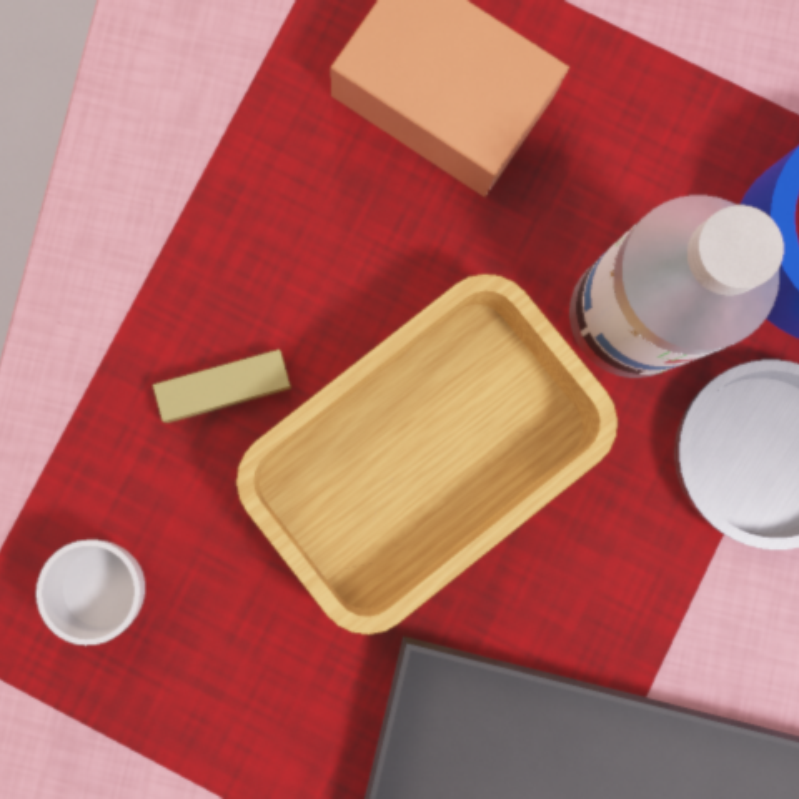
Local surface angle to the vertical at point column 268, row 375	90°
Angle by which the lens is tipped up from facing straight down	6°
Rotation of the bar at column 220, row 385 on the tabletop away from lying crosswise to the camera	16°
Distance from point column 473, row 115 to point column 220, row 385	7 in
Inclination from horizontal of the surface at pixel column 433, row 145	89°
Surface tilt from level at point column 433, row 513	0°
